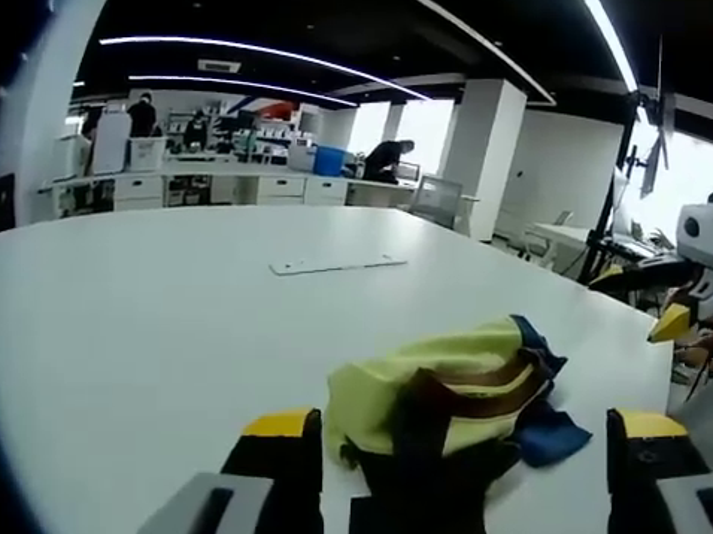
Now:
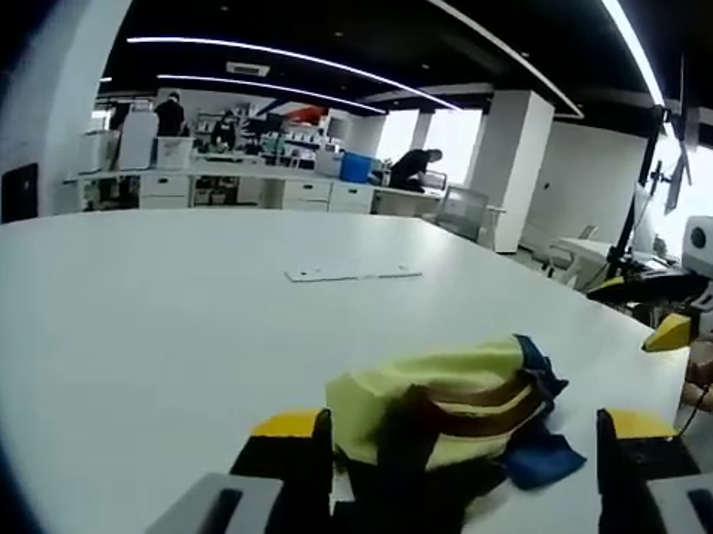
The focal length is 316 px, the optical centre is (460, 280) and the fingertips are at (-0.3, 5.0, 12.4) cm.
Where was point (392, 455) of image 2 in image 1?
[407, 442]
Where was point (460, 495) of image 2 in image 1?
[478, 479]
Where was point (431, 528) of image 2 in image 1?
[454, 515]
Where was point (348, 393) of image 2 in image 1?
[355, 381]
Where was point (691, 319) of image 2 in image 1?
[690, 309]
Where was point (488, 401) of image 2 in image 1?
[494, 382]
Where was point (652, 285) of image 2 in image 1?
[649, 273]
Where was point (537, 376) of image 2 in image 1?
[539, 355]
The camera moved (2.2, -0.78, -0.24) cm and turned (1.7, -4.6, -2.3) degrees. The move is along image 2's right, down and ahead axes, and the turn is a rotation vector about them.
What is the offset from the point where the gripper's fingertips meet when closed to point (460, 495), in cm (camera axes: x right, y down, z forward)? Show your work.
In image 1: (478, 479)
Lens distortion: noticeable, but triangulation still works here
Without the rotation = (478, 479) rotated by (-1.7, 4.6, 2.3) degrees = (496, 495)
Shift in x = 496 - 460 = 36 px
Pixels from centre = 496 - 460 = 36 px
Depth = (focal length * move right - pixels from centre * move ahead) / shift = (316 * 2.2 - 36 * (-0.24)) / 36 = (695.2 - (-8.64)) / 36 = 703.84 / 36 = 19.6 cm
Right of the camera ~ 0.0 cm
Down from the camera ~ 16.1 cm
Offset = (right, down, depth) - fingertips = (0.0, 16.1, 19.6) - (-0.3, 5.0, 12.4) = (0.3, 11.1, 7.2) cm
Between the fingers? no
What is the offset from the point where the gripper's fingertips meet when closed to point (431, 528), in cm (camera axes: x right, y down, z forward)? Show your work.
In image 1: (454, 515)
Lens distortion: too large to triangulate
Depth by eye ~ 16.7 cm
Right of the camera ~ -2.0 cm
Down from the camera ~ 17.1 cm
Offset = (right, down, depth) - fingertips = (-2.0, 17.1, 16.7) - (-0.3, 5.0, 12.4) = (-1.7, 12.1, 4.3) cm
Between the fingers? no
